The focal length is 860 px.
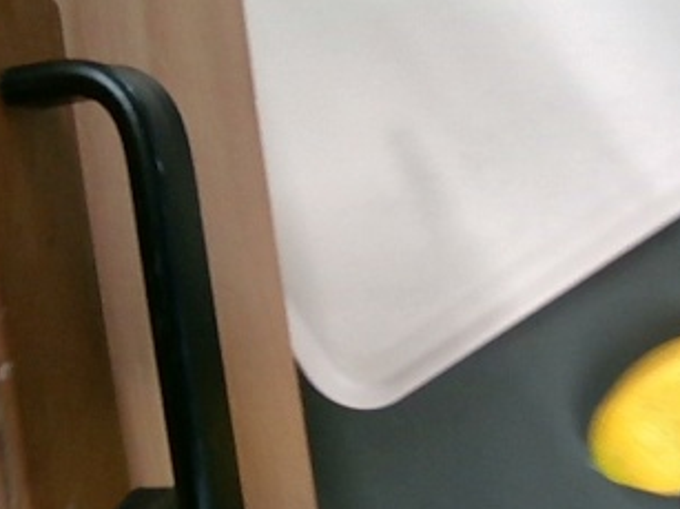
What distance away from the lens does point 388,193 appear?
0.42m

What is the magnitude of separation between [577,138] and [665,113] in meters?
0.04

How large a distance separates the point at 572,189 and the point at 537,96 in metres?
0.05

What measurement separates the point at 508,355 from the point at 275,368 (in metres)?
0.18

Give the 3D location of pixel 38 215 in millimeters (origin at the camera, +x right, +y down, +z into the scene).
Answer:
(-58, -8, 178)

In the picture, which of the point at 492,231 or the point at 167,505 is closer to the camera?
the point at 167,505

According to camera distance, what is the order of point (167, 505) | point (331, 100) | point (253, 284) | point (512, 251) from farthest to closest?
point (331, 100) → point (512, 251) → point (253, 284) → point (167, 505)

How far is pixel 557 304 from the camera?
1.287 feet

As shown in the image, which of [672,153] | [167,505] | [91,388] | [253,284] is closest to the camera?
[167,505]

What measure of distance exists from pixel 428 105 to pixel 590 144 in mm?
79

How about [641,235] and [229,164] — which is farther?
[641,235]

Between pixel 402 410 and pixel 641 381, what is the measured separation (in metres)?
0.13

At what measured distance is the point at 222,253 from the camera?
0.25m

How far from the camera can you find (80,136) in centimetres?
19.5

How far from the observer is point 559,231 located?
385 mm

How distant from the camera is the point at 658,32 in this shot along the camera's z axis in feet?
1.17

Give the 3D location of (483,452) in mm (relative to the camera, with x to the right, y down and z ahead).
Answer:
(71, 97, 416)

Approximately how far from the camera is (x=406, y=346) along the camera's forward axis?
423mm

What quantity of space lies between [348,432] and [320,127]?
15.5 centimetres

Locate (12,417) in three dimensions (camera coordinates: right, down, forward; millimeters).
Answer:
(-57, 28, 162)

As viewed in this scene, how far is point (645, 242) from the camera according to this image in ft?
1.22

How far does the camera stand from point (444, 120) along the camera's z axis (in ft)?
1.31

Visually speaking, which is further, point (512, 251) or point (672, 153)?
point (512, 251)
